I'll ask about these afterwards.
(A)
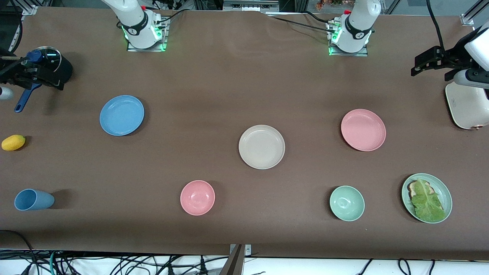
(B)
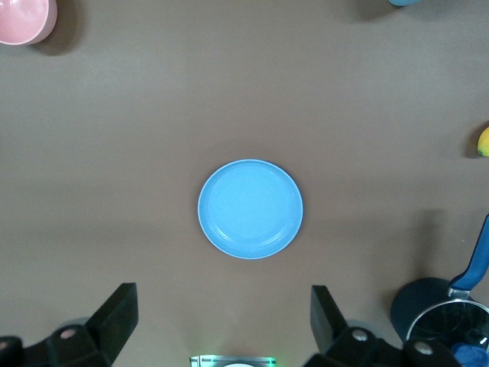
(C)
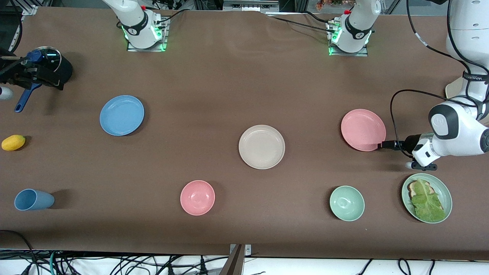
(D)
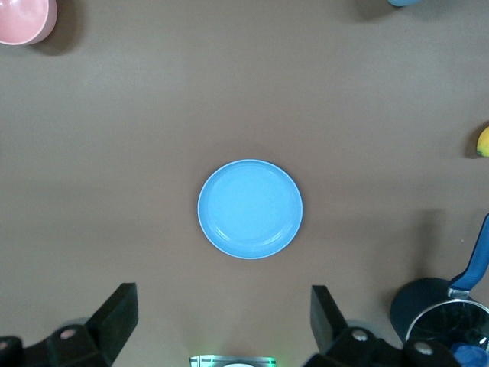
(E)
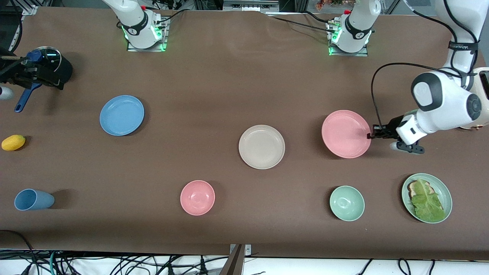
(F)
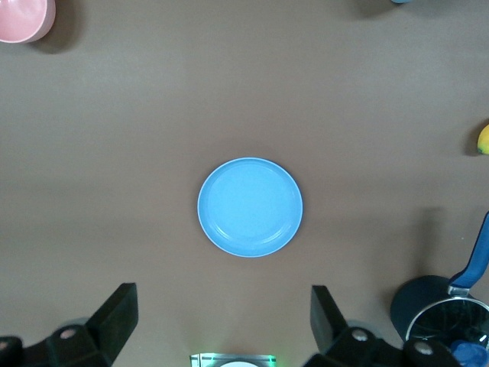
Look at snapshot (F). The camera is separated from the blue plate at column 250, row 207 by 0.582 meters.
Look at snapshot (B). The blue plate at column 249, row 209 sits 0.583 meters from the camera.
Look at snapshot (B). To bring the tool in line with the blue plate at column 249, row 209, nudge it right.
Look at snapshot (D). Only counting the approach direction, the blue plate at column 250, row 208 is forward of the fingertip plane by 0.417 meters.
